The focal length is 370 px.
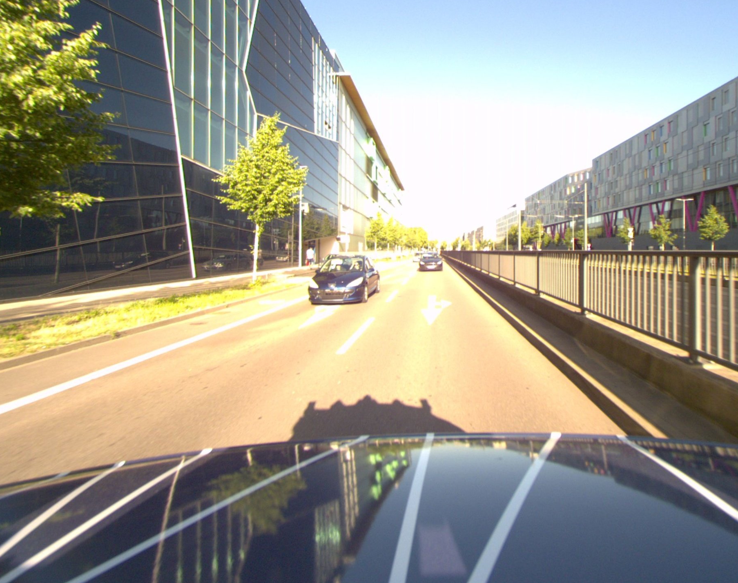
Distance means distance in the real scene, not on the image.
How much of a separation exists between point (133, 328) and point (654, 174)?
89.6 m

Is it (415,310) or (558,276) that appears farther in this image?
(415,310)

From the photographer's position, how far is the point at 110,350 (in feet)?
26.3

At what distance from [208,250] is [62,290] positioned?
766 cm

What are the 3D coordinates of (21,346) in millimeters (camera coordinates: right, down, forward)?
(-6020, 898, 7940)

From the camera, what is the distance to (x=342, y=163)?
46497 millimetres

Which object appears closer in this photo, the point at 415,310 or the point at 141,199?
the point at 415,310

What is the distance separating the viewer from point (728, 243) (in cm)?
4893

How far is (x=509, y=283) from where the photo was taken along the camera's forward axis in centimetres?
1081

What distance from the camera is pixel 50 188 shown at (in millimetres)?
7711

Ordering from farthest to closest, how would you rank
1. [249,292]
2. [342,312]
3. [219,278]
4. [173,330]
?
1. [219,278]
2. [249,292]
3. [342,312]
4. [173,330]

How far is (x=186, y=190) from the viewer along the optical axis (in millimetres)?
18769

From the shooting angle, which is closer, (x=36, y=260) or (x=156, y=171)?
(x=36, y=260)

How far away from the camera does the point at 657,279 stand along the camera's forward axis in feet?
10.9

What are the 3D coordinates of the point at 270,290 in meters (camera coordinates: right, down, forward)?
(-3.94, -0.13, 16.67)

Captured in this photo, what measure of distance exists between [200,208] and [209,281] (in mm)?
3690

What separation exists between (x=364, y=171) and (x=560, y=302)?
5807cm

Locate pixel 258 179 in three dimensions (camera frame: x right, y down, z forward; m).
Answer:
(-4.55, -4.86, 16.52)

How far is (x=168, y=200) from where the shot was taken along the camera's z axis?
17.9 metres

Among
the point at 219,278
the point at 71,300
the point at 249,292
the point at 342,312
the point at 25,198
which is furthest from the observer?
the point at 219,278

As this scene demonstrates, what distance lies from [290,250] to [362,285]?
21.1m

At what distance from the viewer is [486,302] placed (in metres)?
10.9

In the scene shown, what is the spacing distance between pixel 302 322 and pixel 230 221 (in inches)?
594
